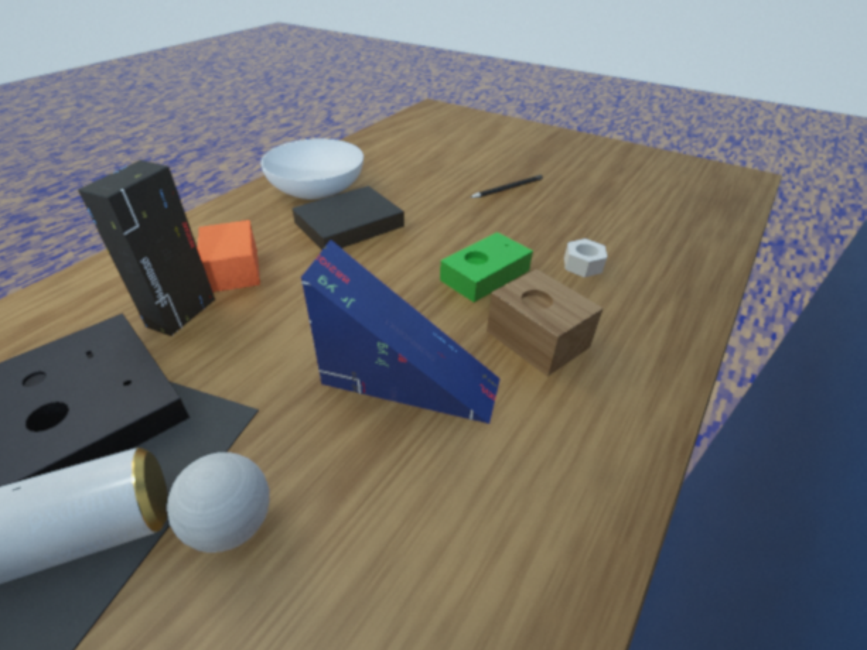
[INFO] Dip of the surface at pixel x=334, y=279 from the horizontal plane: 38 degrees
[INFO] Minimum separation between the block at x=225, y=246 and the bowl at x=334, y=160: 0.10m
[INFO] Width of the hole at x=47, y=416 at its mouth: 0.03m
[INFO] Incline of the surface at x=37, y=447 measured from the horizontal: 0 degrees
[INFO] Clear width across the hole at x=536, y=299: 0.03m
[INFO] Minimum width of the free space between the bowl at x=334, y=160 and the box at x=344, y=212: 0.01m
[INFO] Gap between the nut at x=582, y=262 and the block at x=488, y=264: 0.04m
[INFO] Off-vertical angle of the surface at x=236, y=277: 0 degrees
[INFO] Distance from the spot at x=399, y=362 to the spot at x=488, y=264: 0.18m
